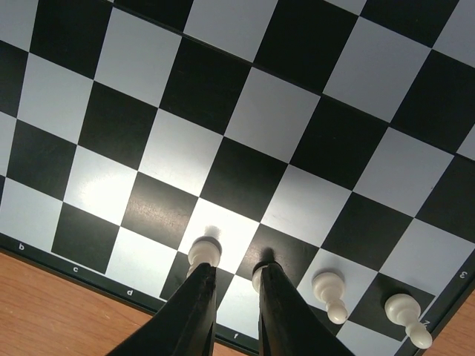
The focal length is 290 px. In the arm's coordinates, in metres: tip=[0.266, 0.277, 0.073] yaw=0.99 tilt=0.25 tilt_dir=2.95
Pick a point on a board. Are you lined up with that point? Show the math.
Board: at (299, 133)
Spot straight below the gripper: (251, 220)
Error right in the image: about 0.022 m
Error up in the image: about 0.042 m
Image right, in the arm's axes = (cos(yaw), sin(yaw)) = (cos(0.99), sin(0.99)) = (0.549, 0.836)
Image up, in the arm's axes = (-sin(yaw), cos(yaw)) = (-0.836, 0.549)
Move = error right * image right + error up * image up = 0.022 * (0.549, 0.836) + 0.042 * (-0.836, 0.549) = (-0.023, 0.041) m
New position = tip + move = (0.266, 0.277) + (-0.023, 0.041) = (0.243, 0.318) m
Length of the move = sqrt((-0.023)^2 + 0.041^2) = 0.047 m
Lined up (within 0.02 m)? 0.047 >= 0.02, so no
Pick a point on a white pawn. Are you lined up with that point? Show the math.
White pawn: at (401, 307)
Spot straight below the gripper: (251, 220)
Error right in the image: about 0.074 m
Error up in the image: about -0.041 m
Image right, in the arm's axes = (cos(yaw), sin(yaw)) = (cos(0.99), sin(0.99)) = (0.549, 0.836)
Image up, in the arm's axes = (-sin(yaw), cos(yaw)) = (-0.836, 0.549)
Move = error right * image right + error up * image up = 0.074 * (0.549, 0.836) + (-0.041) * (-0.836, 0.549) = (0.075, 0.039) m
New position = tip + move = (0.266, 0.277) + (0.075, 0.039) = (0.341, 0.316) m
Length of the move = sqrt(0.075^2 + 0.039^2) = 0.085 m
Lined up (within 0.02 m)? 0.085 >= 0.02, so no
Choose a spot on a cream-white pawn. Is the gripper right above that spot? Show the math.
Cream-white pawn: at (203, 251)
Spot straight below the gripper: (251, 220)
Error right in the image: about -0.022 m
Error up in the image: about -0.014 m
Image right, in the arm's axes = (cos(yaw), sin(yaw)) = (cos(0.99), sin(0.99)) = (0.549, 0.836)
Image up, in the arm's axes = (-sin(yaw), cos(yaw)) = (-0.836, 0.549)
Move = error right * image right + error up * image up = -0.022 * (0.549, 0.836) + (-0.014) * (-0.836, 0.549) = (0.000, -0.026) m
New position = tip + move = (0.266, 0.277) + (0.000, -0.026) = (0.266, 0.251) m
Length of the move = sqrt(0.000^2 + (-0.026)^2) = 0.026 m
Lined up (within 0.02 m)? 0.026 >= 0.02, so no
